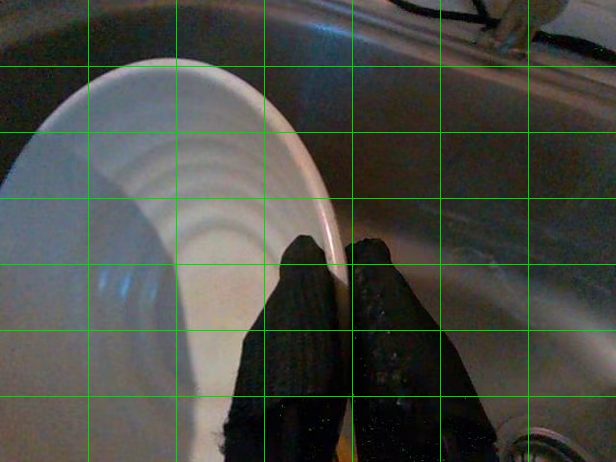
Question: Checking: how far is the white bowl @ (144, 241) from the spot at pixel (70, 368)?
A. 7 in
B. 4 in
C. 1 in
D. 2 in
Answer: D

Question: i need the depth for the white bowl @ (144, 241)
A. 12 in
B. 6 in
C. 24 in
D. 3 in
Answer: B

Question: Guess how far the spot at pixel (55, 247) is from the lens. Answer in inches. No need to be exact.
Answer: 6 in

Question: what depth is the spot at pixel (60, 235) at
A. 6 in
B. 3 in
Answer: A

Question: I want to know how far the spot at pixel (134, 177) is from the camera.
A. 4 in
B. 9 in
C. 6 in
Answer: C

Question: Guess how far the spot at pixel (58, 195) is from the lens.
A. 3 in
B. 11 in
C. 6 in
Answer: C

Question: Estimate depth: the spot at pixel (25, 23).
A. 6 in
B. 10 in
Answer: A

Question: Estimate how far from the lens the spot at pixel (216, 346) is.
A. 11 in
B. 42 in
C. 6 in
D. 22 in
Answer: C

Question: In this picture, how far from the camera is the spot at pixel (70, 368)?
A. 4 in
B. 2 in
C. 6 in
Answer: C

